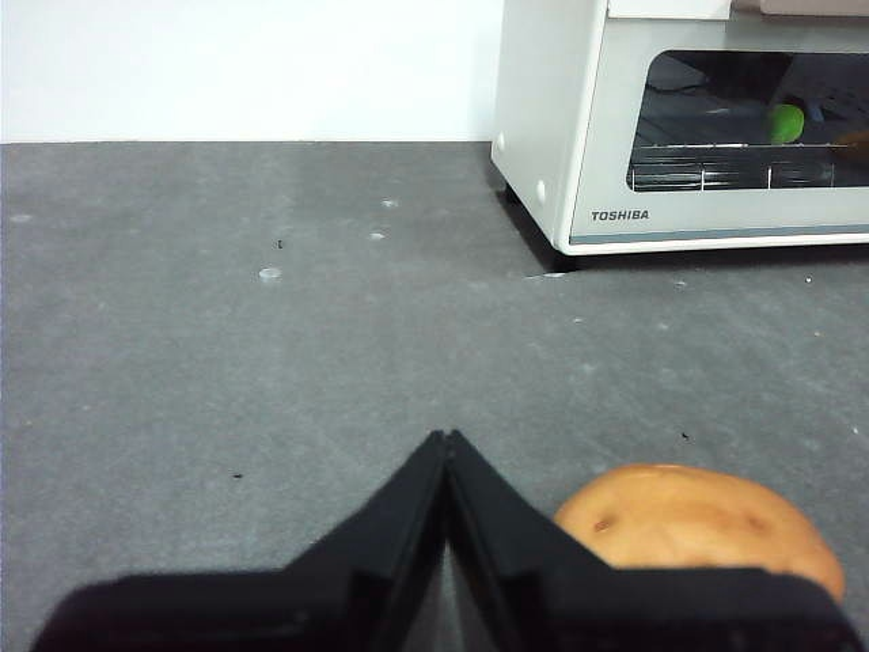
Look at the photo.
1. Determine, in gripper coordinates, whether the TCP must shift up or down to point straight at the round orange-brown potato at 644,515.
down
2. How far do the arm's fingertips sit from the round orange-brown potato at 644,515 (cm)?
about 10 centimeters
